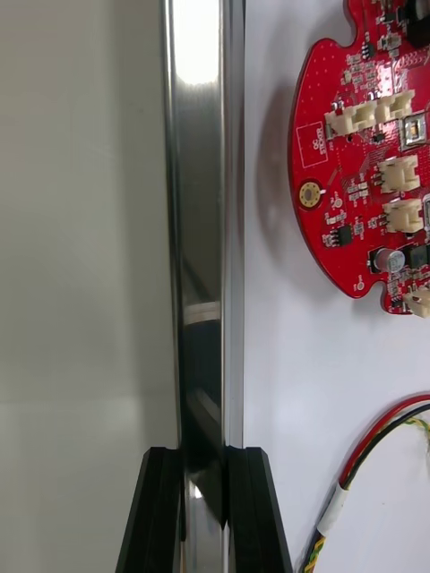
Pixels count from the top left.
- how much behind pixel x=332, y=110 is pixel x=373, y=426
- 6.0 centimetres.
